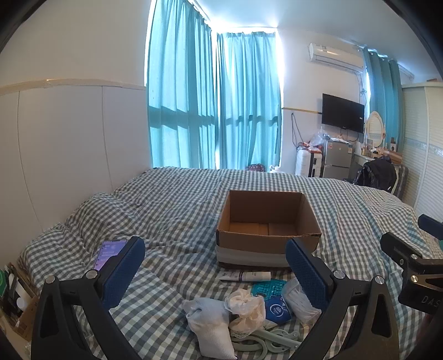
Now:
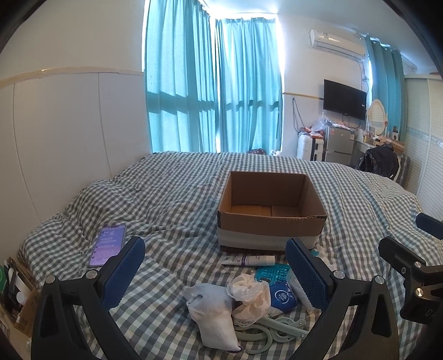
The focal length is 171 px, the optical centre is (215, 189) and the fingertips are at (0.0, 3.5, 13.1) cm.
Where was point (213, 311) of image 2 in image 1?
[211, 323]
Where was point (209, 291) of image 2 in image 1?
[207, 305]
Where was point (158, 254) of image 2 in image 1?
[158, 269]
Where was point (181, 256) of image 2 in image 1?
[180, 271]
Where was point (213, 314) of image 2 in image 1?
[211, 325]
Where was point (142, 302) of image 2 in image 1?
[144, 314]
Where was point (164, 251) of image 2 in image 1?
[164, 266]
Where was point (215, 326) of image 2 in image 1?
[213, 337]
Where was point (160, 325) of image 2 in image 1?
[160, 335]
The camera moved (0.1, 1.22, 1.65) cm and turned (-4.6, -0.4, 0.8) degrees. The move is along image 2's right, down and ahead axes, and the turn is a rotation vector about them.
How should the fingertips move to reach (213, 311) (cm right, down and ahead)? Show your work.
Same point in image 1: (211, 323)
Lens distortion: too large to triangulate
Depth ≈ 17.9 cm
Right of the camera ≈ -0.2 cm
Down from the camera ≈ 15.8 cm
Offset = (right, down, depth) − fingertips = (-0.2, 15.8, 17.9) − (0.0, 3.5, 13.1) = (-0.2, 12.3, 4.8) cm
Would closing now pinch that exact spot? no
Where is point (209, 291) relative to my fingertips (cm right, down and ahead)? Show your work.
Same point in image 1: (207, 305)
Lens distortion: too large to triangulate
Depth ≈ 20.8 cm
Right of the camera ≈ -0.8 cm
Down from the camera ≈ 14.3 cm
Offset = (right, down, depth) − fingertips = (-0.8, 14.3, 20.8) − (0.0, 3.5, 13.1) = (-0.8, 10.8, 7.7) cm
Would closing now pinch that exact spot? no
